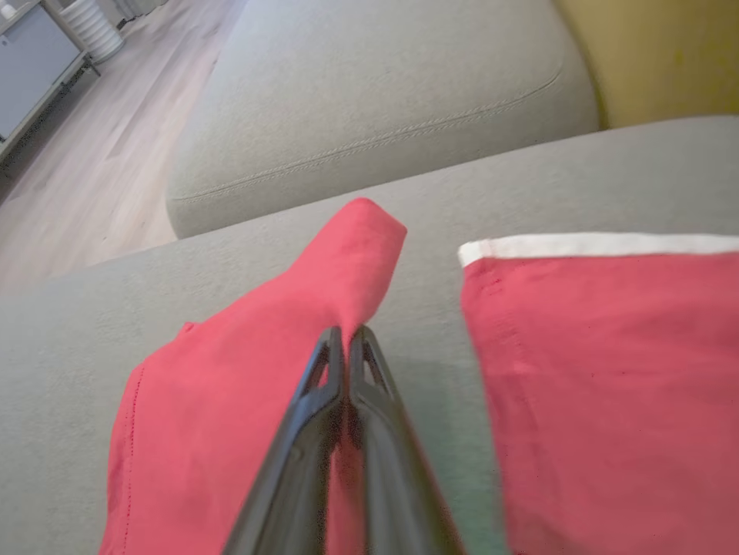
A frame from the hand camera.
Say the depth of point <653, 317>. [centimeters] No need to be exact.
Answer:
Roughly 15 cm from the viewpoint.
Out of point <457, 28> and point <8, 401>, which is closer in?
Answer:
Pretty sure it's point <8, 401>.
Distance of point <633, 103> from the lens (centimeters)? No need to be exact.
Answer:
Estimated at 38 cm.
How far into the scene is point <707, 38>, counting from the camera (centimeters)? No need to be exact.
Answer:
I'd say 30 cm.
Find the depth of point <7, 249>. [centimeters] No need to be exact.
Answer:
Around 145 cm.
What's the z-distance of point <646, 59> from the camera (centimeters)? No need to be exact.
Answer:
Around 35 cm.
